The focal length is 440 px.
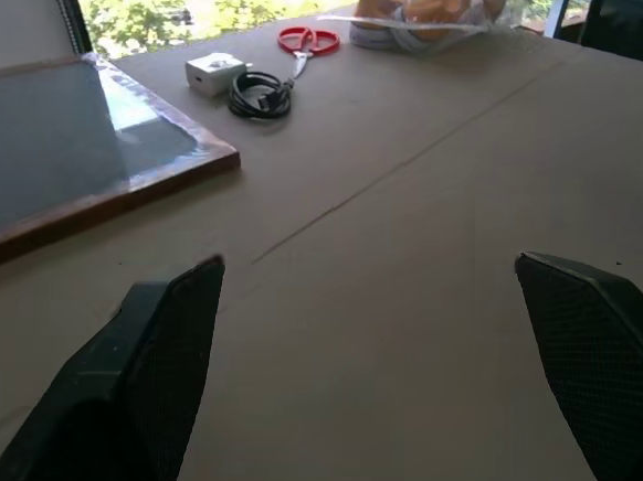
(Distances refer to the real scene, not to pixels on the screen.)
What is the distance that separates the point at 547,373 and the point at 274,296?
156mm

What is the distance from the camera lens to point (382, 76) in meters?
0.484

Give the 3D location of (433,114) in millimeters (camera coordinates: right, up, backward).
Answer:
(106, 120, -410)

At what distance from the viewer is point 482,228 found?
0.276 meters

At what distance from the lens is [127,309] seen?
0.234 ft

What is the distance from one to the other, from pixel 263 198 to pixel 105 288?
0.368 feet

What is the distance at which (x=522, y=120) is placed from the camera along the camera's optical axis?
0.407 m

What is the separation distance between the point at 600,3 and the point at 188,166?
1.142 meters

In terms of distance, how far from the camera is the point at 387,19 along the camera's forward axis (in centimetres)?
53.7

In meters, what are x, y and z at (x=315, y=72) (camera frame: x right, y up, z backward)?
(-0.007, 0.185, -0.479)

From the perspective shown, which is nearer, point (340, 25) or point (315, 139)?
point (315, 139)

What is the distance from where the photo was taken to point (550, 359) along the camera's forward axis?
0.085 m

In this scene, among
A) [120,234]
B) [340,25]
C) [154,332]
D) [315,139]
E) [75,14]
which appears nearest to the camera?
[154,332]

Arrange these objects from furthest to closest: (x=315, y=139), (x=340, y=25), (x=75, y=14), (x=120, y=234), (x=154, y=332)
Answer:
1. (x=75, y=14)
2. (x=340, y=25)
3. (x=315, y=139)
4. (x=120, y=234)
5. (x=154, y=332)

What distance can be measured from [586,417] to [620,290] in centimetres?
2.3

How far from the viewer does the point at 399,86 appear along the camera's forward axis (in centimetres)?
46.3

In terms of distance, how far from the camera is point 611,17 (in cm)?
99.4

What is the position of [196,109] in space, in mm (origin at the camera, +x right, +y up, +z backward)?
(-111, 116, -390)

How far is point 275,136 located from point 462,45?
1.235 ft

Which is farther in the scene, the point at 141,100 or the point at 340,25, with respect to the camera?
the point at 340,25

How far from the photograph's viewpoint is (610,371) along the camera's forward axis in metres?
0.067

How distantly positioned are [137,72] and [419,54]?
13.21 inches
